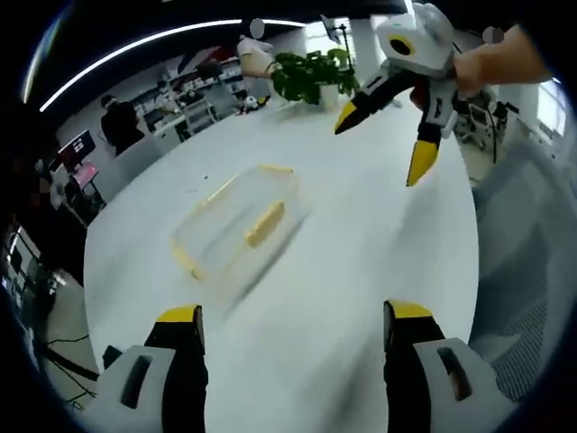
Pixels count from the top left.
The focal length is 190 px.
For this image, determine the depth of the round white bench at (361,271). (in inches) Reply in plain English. Close to 8.3 inches.
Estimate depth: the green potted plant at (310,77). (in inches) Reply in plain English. The green potted plant at (310,77) sits about 22.5 inches away.
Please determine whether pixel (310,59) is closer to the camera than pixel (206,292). No.
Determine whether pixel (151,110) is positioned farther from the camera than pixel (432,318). Yes.
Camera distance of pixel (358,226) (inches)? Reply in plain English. It's roughly 10.1 inches from the lens.
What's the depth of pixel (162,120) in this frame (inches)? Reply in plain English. Around 121.8 inches.
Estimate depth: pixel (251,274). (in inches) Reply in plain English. Approximately 9.2 inches.
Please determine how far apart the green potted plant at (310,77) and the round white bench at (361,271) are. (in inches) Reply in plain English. About 27.0 inches, straight-line.
